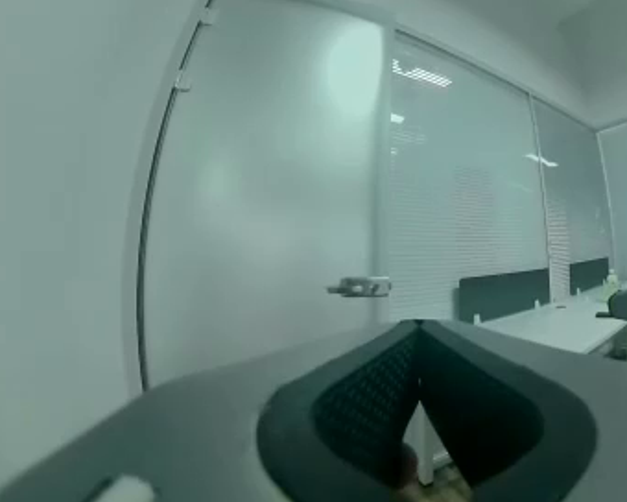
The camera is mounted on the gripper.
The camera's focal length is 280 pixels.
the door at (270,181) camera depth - 1.1 meters
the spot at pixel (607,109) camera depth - 1.4 meters
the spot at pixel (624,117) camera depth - 1.2 meters
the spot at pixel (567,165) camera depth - 1.4 meters
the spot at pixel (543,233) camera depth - 1.4 meters
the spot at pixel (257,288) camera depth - 1.1 meters
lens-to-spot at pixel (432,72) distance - 1.2 meters
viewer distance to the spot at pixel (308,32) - 1.1 meters
